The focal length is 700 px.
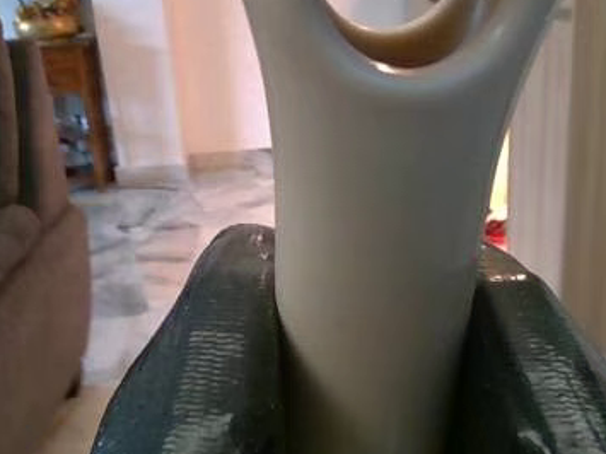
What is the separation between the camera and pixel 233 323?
67mm

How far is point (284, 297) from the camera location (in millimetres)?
70

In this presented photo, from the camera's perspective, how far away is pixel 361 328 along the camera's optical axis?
6.7 centimetres

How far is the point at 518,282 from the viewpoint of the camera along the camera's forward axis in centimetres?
7.7

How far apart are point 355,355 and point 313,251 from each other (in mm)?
11

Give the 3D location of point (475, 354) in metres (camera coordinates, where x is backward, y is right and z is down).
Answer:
(-0.075, 0.018, 0.013)

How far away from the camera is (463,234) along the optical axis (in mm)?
66

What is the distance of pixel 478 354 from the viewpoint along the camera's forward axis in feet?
0.24

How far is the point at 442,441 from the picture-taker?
0.08m

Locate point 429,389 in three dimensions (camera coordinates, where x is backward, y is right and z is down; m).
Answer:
(-0.073, 0.013, 0.017)

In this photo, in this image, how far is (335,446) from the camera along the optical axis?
2.88 inches

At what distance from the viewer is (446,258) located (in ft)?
0.22

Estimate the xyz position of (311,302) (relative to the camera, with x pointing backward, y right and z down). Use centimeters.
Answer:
(-6.7, 0.1, 0.7)
